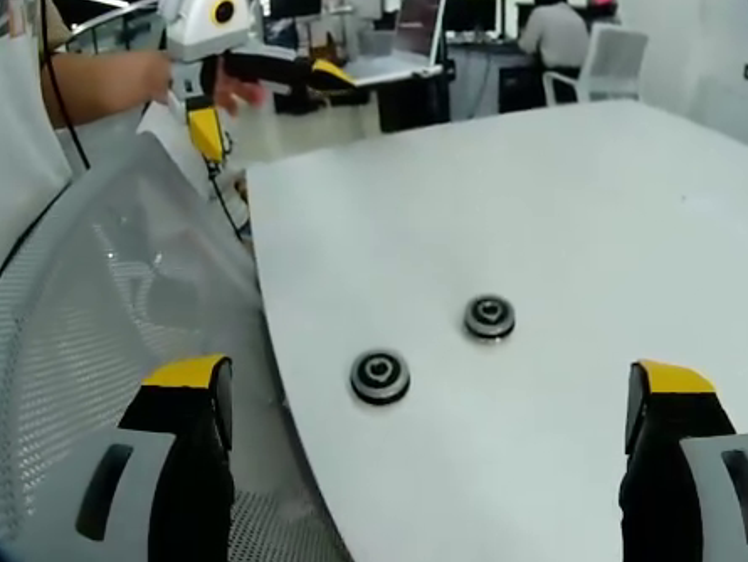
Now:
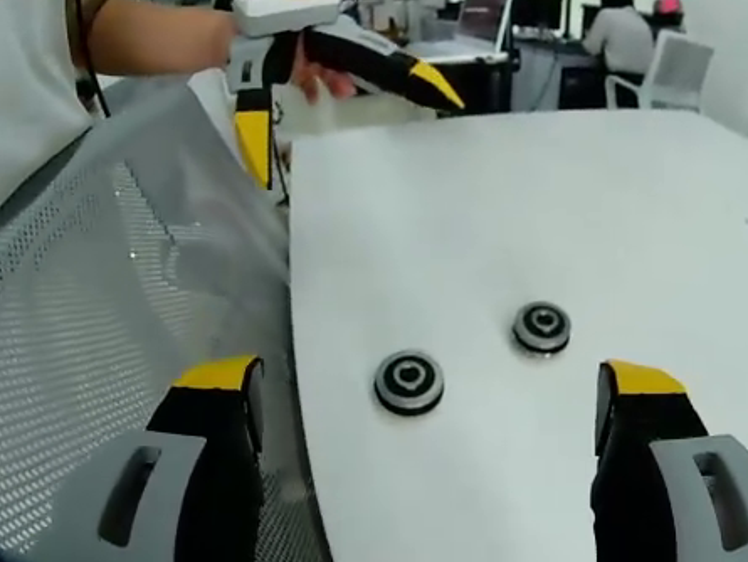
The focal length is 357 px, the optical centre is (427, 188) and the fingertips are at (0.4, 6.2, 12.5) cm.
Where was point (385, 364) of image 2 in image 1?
[358, 362]
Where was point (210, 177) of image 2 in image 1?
[178, 214]
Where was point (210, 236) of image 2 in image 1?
[181, 270]
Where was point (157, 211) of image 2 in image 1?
[120, 249]
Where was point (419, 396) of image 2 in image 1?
[389, 386]
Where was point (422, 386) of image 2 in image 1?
[391, 377]
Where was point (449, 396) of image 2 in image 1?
[415, 384]
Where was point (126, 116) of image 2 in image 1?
[102, 167]
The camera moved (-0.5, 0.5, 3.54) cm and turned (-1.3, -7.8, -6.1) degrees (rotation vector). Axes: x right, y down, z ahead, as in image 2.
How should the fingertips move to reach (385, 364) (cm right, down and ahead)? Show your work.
Match in image 1: (358, 362)
Lens distortion: too large to triangulate
Depth by eye ≈ 20.2 cm
Right of the camera ≈ -2.6 cm
Down from the camera ≈ 10.9 cm
Offset = (right, down, depth) - fingertips = (-2.6, 10.9, 20.2) - (0.4, 6.2, 12.5) = (-3.0, 4.7, 7.7) cm
Between the fingers? no
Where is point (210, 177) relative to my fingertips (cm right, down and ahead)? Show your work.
Match in image 1: (178, 214)
Lens distortion: too large to triangulate
Depth by eye ≈ 27.8 cm
Right of the camera ≈ -19.4 cm
Down from the camera ≈ -1.0 cm
Offset = (right, down, depth) - fingertips = (-19.4, -1.0, 27.8) - (0.4, 6.2, 12.5) = (-19.8, -7.2, 15.3) cm
Between the fingers? no
